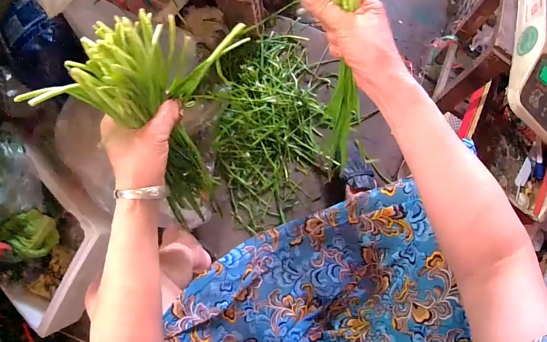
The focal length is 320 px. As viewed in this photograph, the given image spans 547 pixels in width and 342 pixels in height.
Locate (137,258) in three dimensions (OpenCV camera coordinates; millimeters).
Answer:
(-130, 84, 283)

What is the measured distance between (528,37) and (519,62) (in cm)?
4.0

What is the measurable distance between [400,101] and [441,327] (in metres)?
0.262

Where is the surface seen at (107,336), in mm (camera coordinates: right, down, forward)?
(-160, 163, 255)

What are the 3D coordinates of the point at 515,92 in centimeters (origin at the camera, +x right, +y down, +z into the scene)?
(29.8, -9.7, 30.5)

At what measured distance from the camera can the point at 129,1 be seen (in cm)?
44.9

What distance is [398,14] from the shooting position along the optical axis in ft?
3.072

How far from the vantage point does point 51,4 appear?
315 mm

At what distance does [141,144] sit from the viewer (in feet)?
0.928

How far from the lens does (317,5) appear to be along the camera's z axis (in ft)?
0.959

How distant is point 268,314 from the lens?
457 millimetres

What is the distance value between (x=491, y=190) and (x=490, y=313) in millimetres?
110

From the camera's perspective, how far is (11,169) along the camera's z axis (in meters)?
0.546

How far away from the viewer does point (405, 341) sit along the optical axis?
330 mm

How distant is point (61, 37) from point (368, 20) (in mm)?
692

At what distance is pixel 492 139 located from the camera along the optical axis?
1.789ft
